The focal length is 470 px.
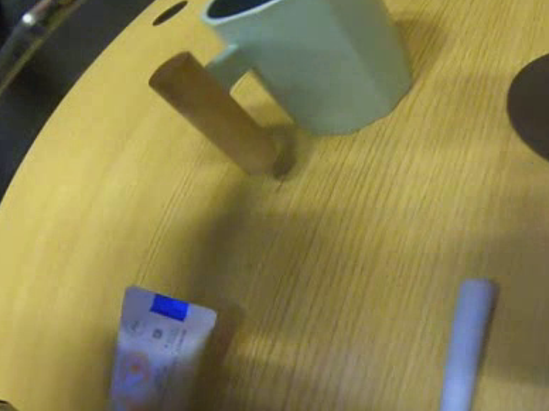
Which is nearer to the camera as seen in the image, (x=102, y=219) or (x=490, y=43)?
(x=490, y=43)

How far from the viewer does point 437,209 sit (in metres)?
0.173

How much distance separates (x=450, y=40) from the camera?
22.9 cm

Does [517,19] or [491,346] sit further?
[517,19]

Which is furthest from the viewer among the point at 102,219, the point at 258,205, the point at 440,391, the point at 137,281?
the point at 102,219

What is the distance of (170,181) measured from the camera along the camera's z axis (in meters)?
0.287

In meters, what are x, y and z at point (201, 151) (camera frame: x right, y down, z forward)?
(-0.047, -0.039, 0.284)

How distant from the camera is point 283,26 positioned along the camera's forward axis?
17.0 centimetres

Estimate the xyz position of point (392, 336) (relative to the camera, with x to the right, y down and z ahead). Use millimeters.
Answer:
(42, 55, 156)

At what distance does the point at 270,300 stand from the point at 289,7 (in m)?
0.136

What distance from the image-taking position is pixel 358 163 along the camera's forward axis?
20.9 centimetres

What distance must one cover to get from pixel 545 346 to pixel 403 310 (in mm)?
55

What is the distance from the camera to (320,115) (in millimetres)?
216

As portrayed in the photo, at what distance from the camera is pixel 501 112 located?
18.4cm

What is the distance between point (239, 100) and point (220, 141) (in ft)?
0.350

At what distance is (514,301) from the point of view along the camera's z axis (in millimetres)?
137

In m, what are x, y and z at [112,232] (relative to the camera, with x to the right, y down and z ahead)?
(-0.113, 0.014, 0.300)

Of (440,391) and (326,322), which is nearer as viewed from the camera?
(440,391)

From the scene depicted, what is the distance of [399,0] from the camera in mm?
278

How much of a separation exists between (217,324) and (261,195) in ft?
0.242

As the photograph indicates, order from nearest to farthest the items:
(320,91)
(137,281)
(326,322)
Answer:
(326,322)
(320,91)
(137,281)

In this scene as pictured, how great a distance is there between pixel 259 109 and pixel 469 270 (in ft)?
0.574

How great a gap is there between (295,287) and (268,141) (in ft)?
0.250
